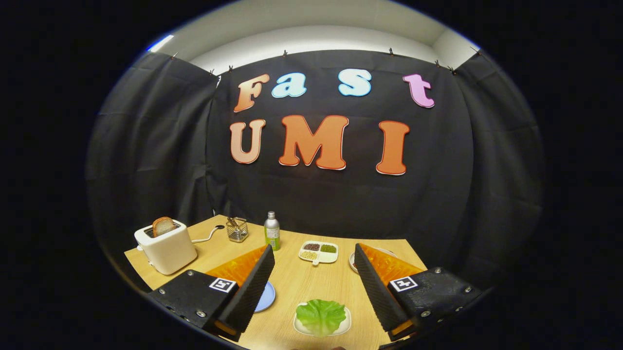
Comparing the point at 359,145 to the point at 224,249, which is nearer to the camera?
the point at 224,249

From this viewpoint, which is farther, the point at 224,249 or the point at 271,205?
the point at 271,205

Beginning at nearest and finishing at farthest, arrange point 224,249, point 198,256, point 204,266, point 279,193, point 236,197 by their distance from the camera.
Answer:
point 204,266 → point 198,256 → point 224,249 → point 279,193 → point 236,197

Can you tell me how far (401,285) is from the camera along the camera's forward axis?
61mm

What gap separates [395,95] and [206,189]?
4.975 ft

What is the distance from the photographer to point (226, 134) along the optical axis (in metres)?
1.012

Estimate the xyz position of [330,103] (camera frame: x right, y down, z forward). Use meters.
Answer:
(0.078, -0.499, 0.789)

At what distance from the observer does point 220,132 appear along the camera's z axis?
102.7cm

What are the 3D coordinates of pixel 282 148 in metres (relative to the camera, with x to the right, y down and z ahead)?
(-0.193, -0.217, 0.886)

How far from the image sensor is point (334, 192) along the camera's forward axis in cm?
83.8

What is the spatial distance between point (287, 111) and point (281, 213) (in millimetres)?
703

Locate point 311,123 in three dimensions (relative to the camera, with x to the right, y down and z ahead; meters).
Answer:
(-0.027, -0.368, 0.827)

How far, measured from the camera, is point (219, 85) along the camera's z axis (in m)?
1.008

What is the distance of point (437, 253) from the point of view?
715 millimetres

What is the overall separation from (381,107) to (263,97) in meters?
0.753

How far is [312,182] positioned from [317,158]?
149mm

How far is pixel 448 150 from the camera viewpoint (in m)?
0.659

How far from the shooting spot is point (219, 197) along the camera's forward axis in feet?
3.642

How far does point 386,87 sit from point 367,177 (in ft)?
2.040

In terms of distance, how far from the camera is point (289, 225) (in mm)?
931

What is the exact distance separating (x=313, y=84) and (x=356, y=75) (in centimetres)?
27.4

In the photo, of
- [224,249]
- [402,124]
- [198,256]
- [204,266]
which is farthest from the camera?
[402,124]

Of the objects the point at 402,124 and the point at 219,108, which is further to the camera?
the point at 219,108
